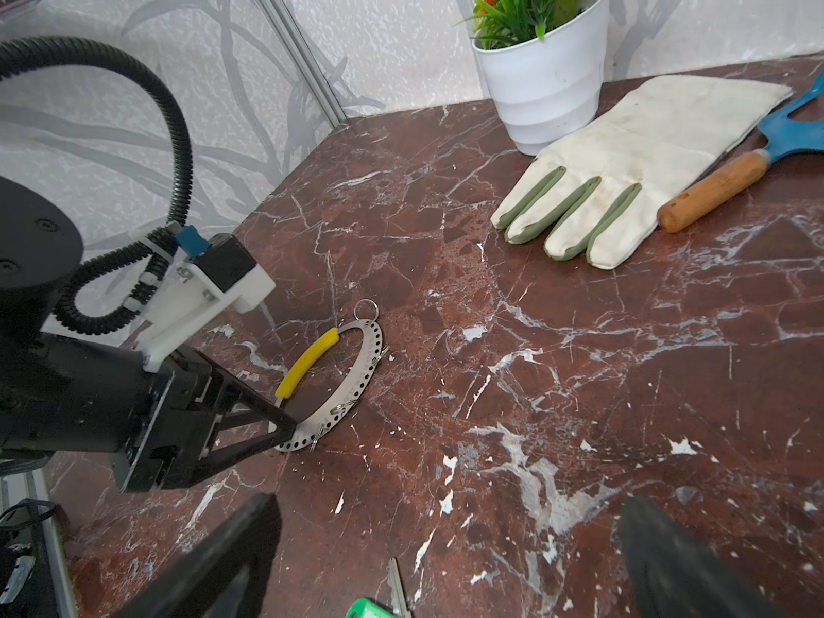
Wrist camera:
(1) In the left-right direction, how far is the pale cloth glove from the fingers? Report lengths in mm.
Solution: Roughly 143 mm right.
(2) Is the separation between the wooden handle at column 743, row 170 and the tool tip below 700 mm? True or false?
Solution: true
(3) What forward distance along the approach axis separates the fingertips from the pale cloth glove? Report lengths in mm.
Solution: I'd say 265 mm.
